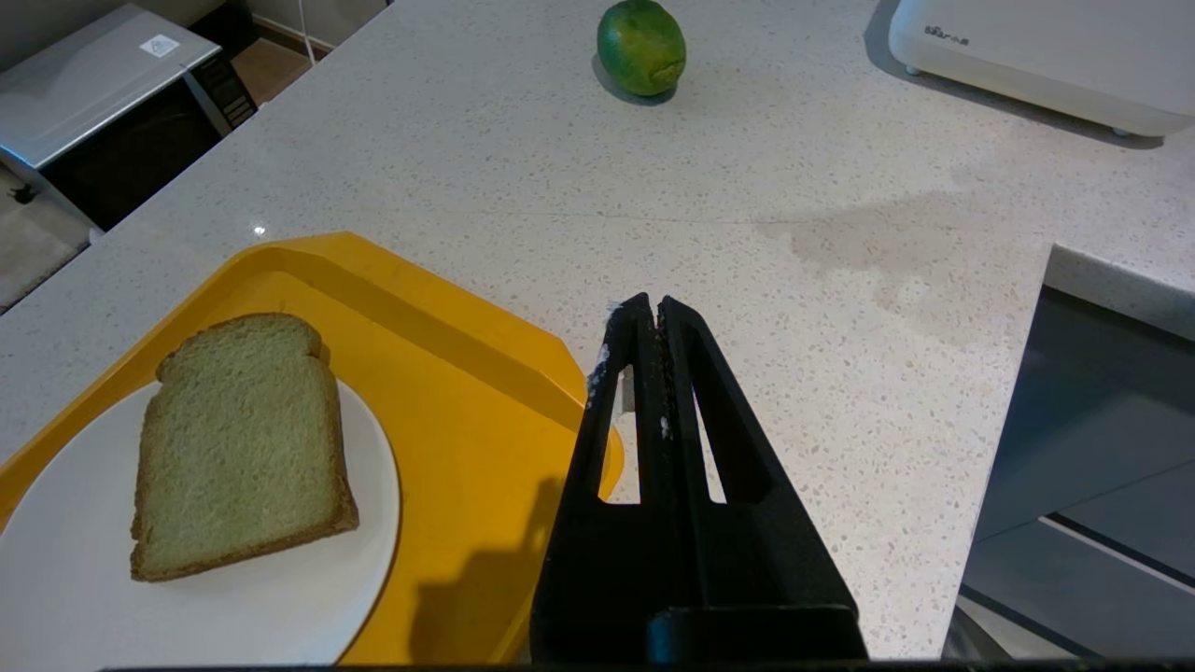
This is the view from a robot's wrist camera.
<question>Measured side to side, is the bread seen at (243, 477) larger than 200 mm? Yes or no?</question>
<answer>No</answer>
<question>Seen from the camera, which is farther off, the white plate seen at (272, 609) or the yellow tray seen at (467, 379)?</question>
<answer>yellow tray</answer>
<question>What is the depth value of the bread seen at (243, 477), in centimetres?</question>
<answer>31.9</answer>
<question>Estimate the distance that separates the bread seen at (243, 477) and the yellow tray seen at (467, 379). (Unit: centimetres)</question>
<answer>13.2</answer>
